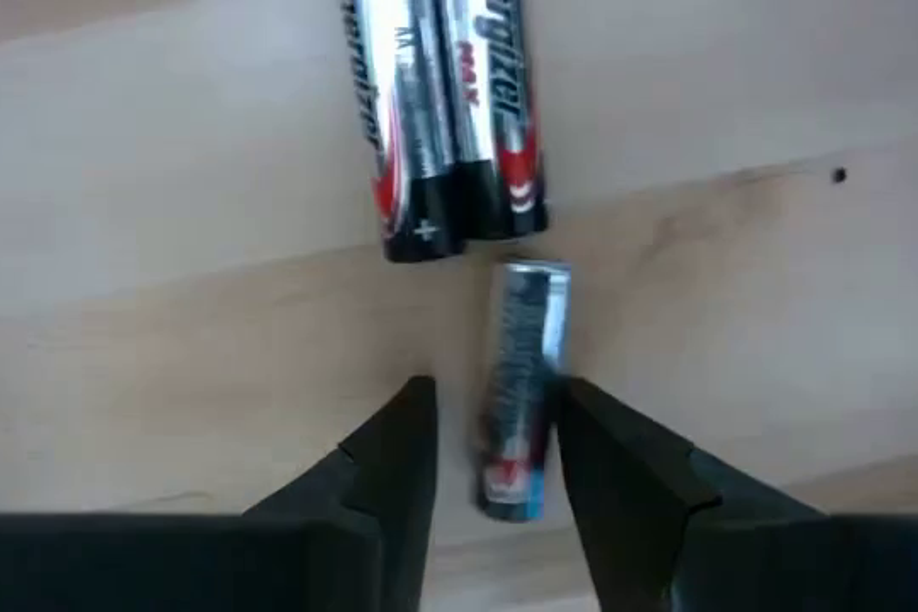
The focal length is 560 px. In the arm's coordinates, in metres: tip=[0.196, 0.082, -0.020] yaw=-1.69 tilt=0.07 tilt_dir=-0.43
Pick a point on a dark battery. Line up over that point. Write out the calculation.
Dark battery: at (497, 145)
Spot straight below the gripper: (495, 406)
Error right in the image: about -0.003 m
Error up in the image: about 0.049 m
Image right, in the arm's axes = (cos(yaw), sin(yaw)) = (cos(-1.69), sin(-1.69)) = (-0.119, -0.993)
Image up, in the arm's axes = (-sin(yaw), cos(yaw)) = (0.993, -0.119)
Move = error right * image right + error up * image up = -0.003 * (-0.119, -0.993) + 0.049 * (0.993, -0.119) = (0.049, -0.003) m
Goal = tip + move = (0.196, 0.082) + (0.049, -0.003) = (0.245, 0.079) m
Distance to move = sqrt(0.049^2 + (-0.003)^2) = 0.049 m
Lined up to begin with (within 0.02 m)? 0.049 >= 0.02, so no
